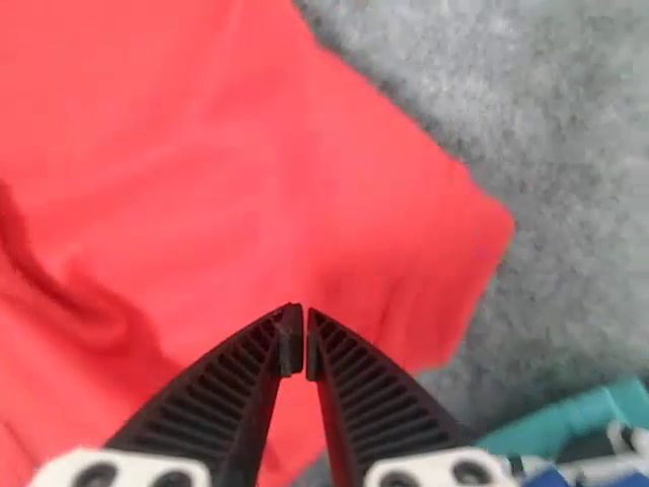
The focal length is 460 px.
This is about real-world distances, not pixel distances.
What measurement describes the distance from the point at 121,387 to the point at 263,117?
10.8 centimetres

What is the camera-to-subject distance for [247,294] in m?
0.17

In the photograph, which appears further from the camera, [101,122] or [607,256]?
[607,256]

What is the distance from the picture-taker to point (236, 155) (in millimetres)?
155

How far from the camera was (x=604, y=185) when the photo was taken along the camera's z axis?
6.82 inches

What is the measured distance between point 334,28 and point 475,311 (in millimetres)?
115

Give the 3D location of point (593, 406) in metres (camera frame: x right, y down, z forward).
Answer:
(0.092, 0.058, 0.164)

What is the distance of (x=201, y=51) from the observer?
14.3 centimetres

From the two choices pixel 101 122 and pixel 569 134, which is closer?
pixel 101 122

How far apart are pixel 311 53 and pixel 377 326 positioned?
0.10 m

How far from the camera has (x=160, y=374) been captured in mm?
164

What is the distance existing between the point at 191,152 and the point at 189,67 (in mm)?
26

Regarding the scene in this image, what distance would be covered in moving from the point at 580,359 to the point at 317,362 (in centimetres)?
13.3

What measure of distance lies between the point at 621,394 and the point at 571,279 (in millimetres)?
45

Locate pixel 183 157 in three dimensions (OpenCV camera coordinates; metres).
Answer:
(-0.050, -0.029, 0.152)

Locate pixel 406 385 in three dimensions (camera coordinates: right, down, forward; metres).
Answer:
(0.015, 0.030, 0.097)

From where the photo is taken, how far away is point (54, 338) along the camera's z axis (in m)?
0.16

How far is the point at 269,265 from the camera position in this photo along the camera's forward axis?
0.17 metres

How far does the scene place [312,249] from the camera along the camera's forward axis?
165 mm

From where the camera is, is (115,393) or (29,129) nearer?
(29,129)

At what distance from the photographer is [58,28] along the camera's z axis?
0.447 feet
